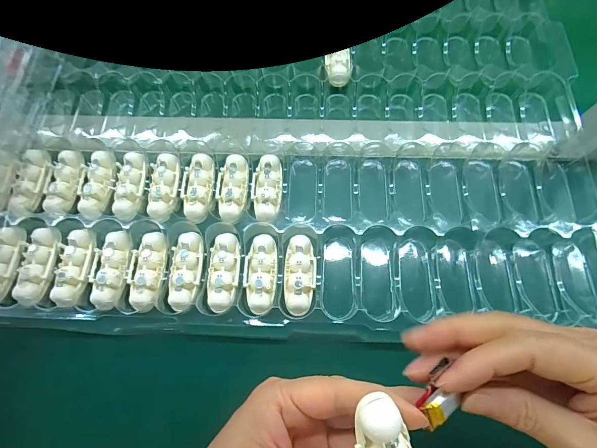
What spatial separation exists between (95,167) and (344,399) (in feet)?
0.925

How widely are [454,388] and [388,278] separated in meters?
0.123

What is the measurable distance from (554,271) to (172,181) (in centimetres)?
32.9

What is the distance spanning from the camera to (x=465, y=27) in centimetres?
35.1

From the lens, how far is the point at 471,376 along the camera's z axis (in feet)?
0.508

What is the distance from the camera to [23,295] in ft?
0.873

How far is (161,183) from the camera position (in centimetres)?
30.1

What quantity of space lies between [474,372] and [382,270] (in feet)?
0.415

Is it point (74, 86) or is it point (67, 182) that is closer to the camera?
point (67, 182)

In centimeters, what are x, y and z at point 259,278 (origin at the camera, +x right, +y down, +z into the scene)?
(-3.0, 4.3, 26.5)

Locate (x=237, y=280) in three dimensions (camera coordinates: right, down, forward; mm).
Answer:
(-49, 45, 273)

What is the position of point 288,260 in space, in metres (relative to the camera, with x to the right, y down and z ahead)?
(-0.008, 0.030, 0.277)

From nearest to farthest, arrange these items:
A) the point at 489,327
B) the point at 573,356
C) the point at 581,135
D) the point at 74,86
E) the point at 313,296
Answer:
the point at 573,356 → the point at 489,327 → the point at 313,296 → the point at 581,135 → the point at 74,86

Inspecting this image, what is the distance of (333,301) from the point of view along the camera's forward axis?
274 mm

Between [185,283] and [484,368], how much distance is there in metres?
0.211

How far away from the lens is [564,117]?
31.1 centimetres

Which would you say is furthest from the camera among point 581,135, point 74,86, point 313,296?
point 74,86

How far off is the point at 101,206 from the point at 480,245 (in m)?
0.325

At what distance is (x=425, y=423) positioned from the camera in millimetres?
151

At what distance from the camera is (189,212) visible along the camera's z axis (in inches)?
11.52

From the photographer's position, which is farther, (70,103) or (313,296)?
(70,103)

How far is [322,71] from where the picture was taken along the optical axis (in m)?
0.335

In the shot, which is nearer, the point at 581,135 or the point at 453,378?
the point at 453,378
